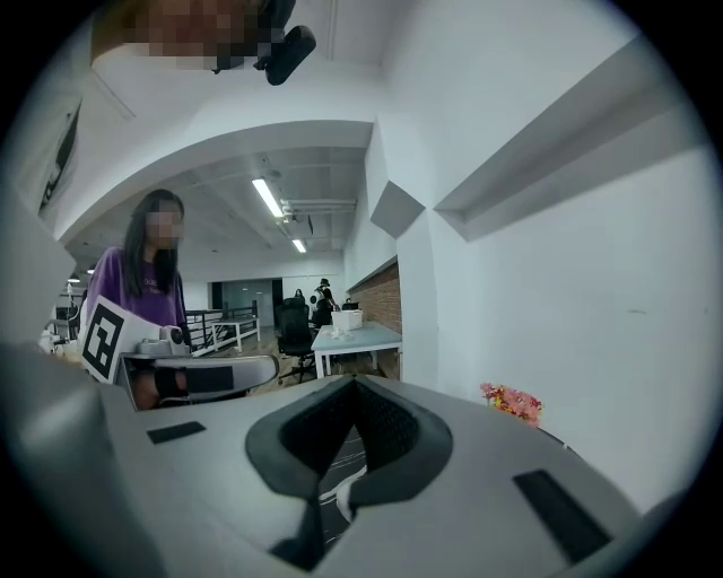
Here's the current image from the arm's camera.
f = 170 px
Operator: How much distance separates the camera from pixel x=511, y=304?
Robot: The camera is 46.5 centimetres from pixel x=511, y=304.
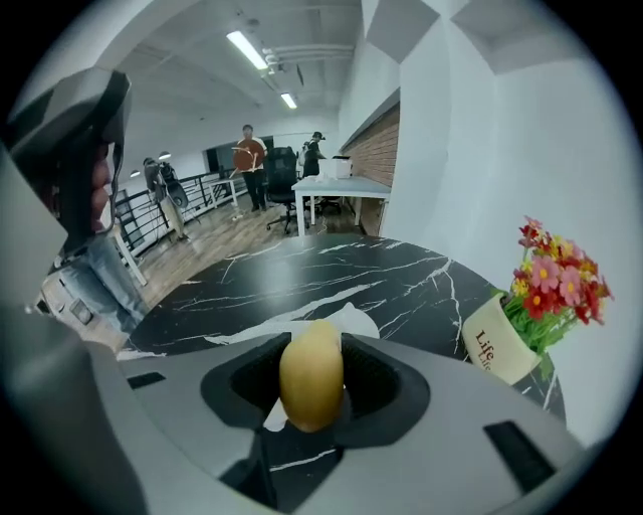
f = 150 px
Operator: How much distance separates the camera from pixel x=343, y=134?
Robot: The camera is 282.5 centimetres from pixel x=343, y=134.
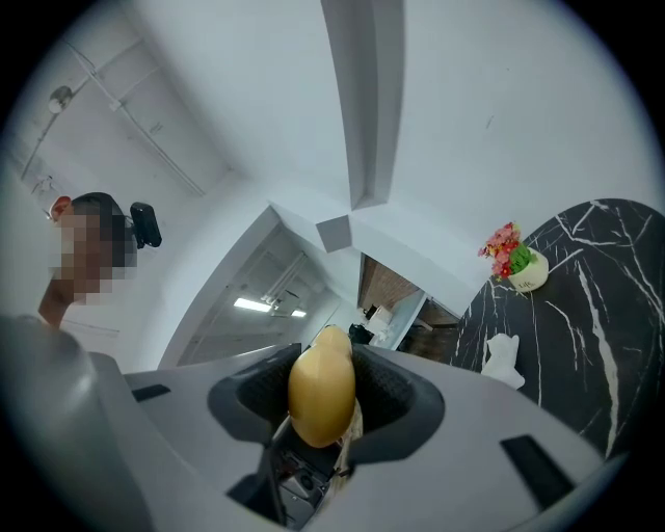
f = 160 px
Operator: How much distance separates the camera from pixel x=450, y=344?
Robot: The camera is 52.0 centimetres from pixel x=450, y=344.
